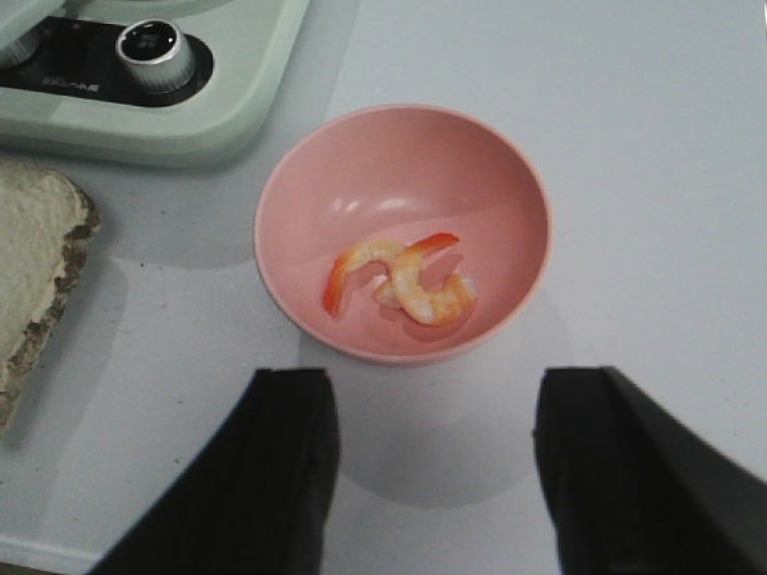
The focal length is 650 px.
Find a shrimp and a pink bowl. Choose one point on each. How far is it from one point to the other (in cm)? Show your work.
Shrimp: at (382, 250), depth ~ 33.6 cm
Pink bowl: at (406, 173), depth ~ 34.2 cm
Gap across the image ~ 4.2 cm
Depth gap = 34.2 - 33.6 = 0.6 cm
Total distance = sqrt(gap across the image**2 + depth gap**2) = sqrt(4.2**2 + 0.6**2) = 4.2 cm
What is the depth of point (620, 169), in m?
0.378
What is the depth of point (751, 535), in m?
0.070
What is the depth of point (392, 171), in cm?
34.1
